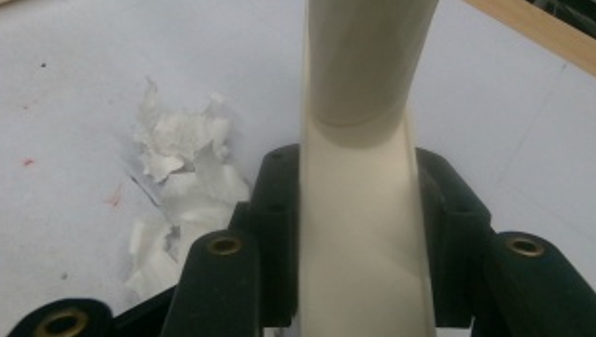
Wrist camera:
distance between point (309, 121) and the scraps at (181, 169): 0.117 m
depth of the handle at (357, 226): 0.086 m
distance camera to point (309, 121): 0.102 m
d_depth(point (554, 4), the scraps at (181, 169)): 1.166 m
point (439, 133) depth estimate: 0.245 m
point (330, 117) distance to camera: 0.097 m
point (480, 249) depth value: 0.077 m
